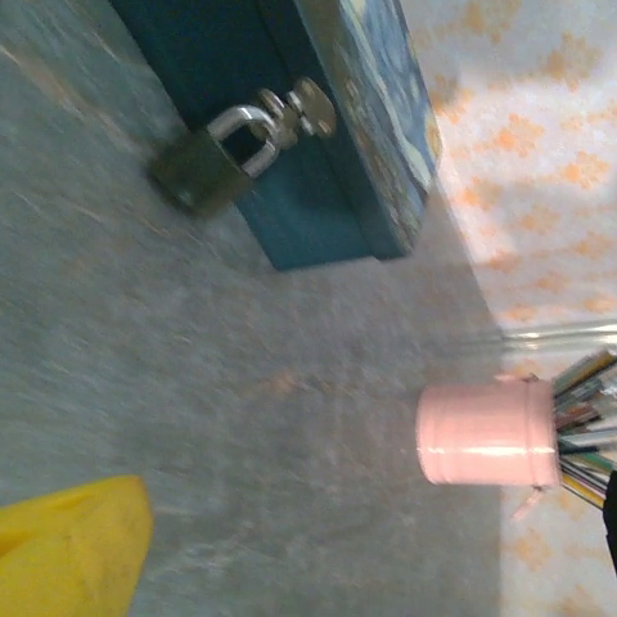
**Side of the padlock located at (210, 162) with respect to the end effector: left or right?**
Left, that's it.

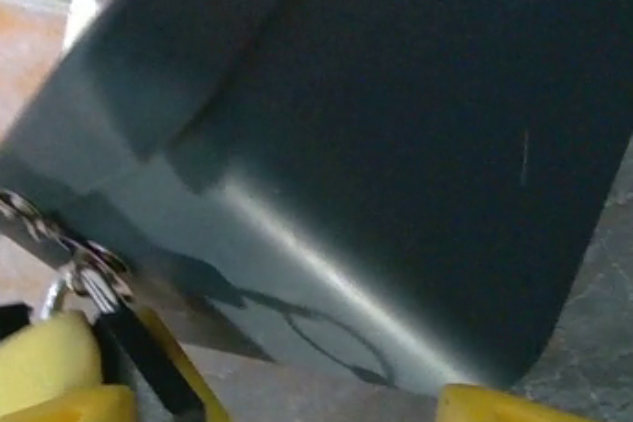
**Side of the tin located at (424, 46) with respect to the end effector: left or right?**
Right, that's it.

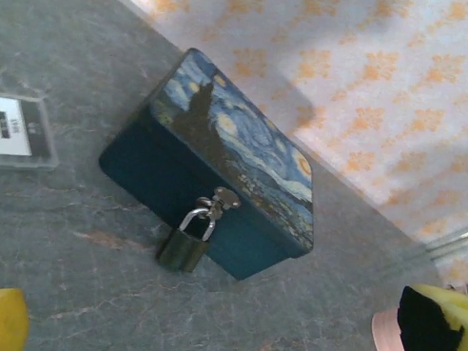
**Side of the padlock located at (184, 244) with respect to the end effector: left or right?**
Left, that's it.

